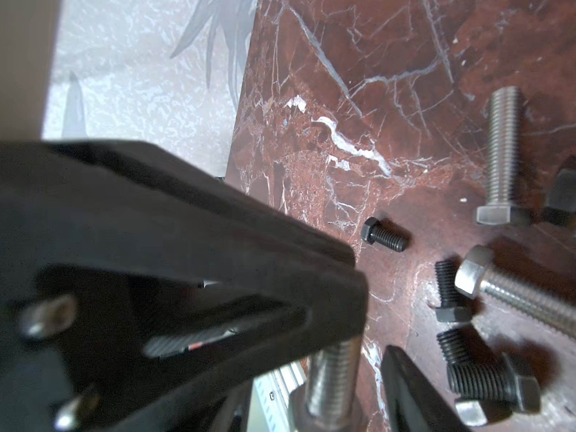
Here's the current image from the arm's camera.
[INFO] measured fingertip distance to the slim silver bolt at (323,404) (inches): 1.0
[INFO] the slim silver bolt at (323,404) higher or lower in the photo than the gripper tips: lower
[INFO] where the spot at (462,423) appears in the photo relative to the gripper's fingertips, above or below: below
